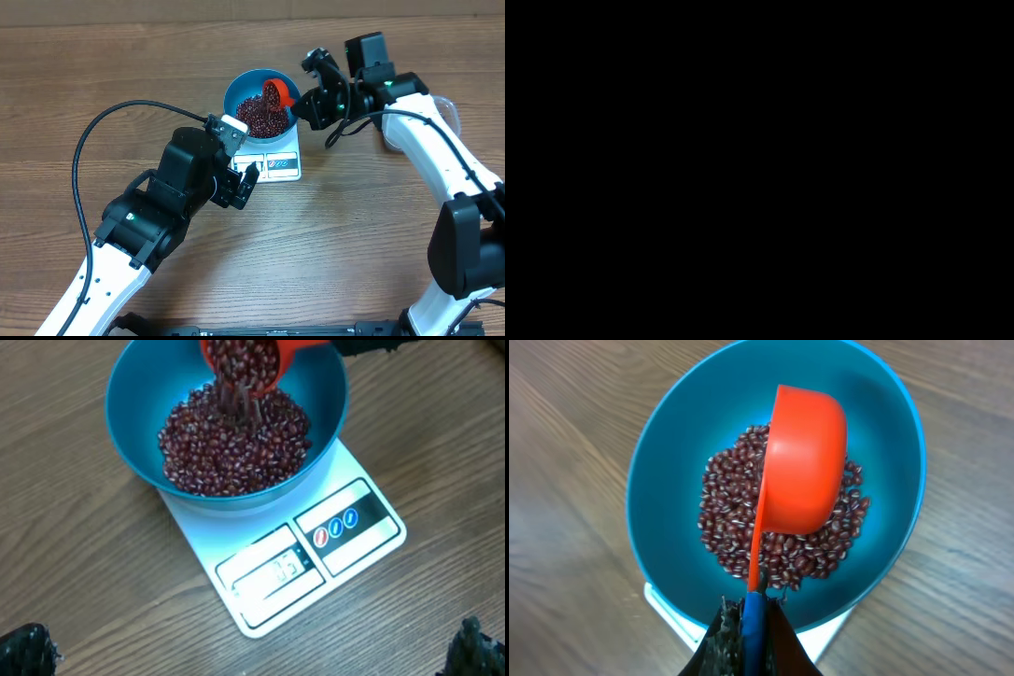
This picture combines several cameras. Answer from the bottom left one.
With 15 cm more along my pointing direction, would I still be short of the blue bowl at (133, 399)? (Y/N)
Y
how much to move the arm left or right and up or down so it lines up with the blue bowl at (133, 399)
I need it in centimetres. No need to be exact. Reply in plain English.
To aim the arm at the blue bowl at (133, 399), jog it 9 cm left and 0 cm up.
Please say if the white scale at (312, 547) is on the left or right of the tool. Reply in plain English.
Aligning the TCP with the white scale at (312, 547) requires a shift to the right.
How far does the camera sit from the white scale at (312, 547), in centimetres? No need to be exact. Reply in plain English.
The distance between the lens and the white scale at (312, 547) is 33 cm.
